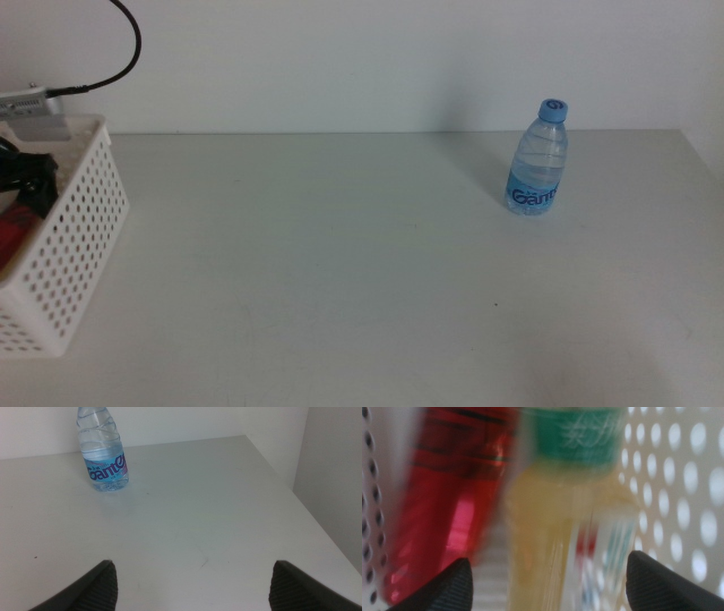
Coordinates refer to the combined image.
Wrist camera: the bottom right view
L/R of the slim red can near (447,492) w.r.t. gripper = left
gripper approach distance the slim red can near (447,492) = 8cm
